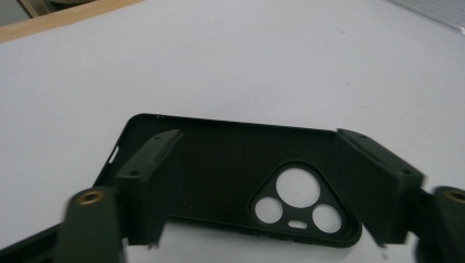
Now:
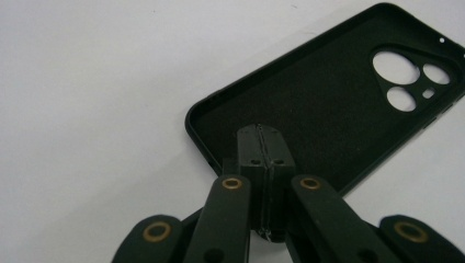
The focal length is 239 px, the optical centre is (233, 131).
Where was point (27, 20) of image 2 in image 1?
[142, 94]
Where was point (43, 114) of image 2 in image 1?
hidden
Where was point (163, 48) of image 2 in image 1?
[244, 118]
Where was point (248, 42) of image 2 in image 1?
[311, 113]
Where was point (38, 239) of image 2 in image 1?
out of view
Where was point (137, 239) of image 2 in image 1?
on the gripper
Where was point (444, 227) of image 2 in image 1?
out of view
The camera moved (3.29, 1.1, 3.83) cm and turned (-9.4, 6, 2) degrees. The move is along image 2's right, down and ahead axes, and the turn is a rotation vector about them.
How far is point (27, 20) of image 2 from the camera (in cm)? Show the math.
In image 1: (142, 94)
Lens distortion: small
With the camera's turn undone = (142, 94) rotated by (9.4, -6, -2) degrees = (105, 54)
Shift in x = 105 - 27 = 78 px
Pixels from centre = 105 - 233 = -128 px
Depth = (focal length * move right - pixels from centre * move ahead) / shift = (239 * 3.29 - (-128) * 3.83) / 78 = (786.31 - (-490.24)) / 78 = 1276.55 / 78 = 16.4 cm
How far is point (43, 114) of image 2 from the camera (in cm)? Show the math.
In image 1: hidden, so can't triangulate
Depth by eye ~ 12.9 cm
